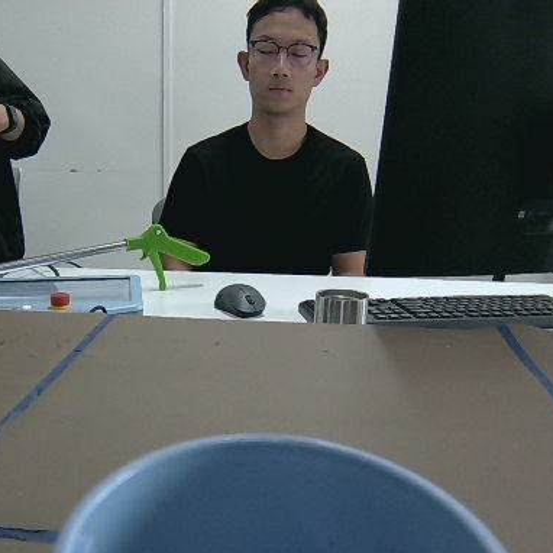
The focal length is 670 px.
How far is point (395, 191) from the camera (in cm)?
71.4
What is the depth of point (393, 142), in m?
0.69
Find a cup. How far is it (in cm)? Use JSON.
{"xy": [336, 304], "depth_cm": 72.2}
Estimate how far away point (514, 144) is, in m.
0.72
